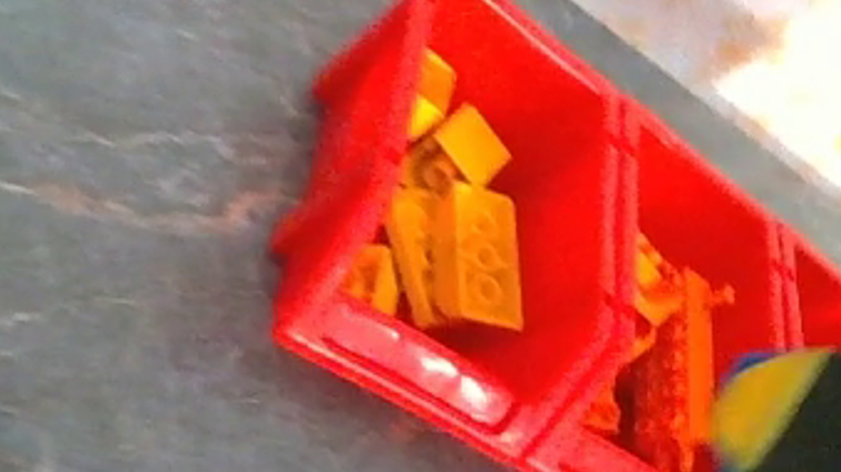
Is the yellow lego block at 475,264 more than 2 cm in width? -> yes
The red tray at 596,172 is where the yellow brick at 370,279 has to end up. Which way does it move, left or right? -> right
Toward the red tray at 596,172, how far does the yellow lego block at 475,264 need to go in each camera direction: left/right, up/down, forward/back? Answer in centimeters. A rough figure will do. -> right: 6 cm, up: 4 cm and forward: 1 cm
